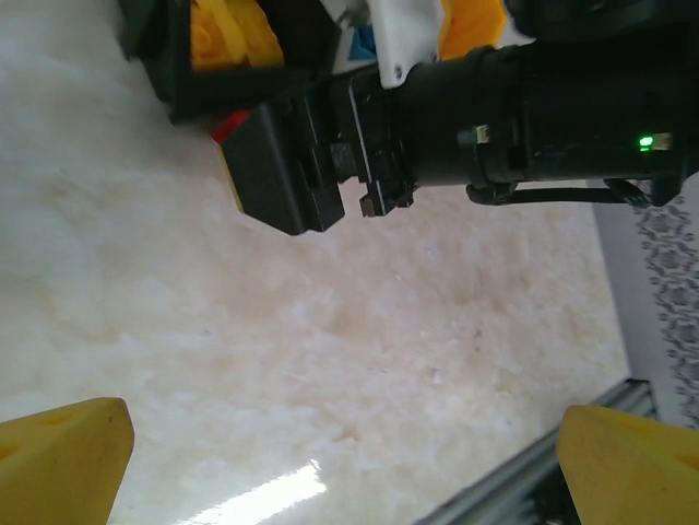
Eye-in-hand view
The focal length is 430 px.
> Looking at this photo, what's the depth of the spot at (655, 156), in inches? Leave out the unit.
5.7
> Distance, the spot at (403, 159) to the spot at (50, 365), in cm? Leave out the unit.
19.7
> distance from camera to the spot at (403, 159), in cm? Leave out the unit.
19.5
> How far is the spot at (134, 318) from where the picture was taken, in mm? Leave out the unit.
237
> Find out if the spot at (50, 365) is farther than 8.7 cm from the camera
Yes
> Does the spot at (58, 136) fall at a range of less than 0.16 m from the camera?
No
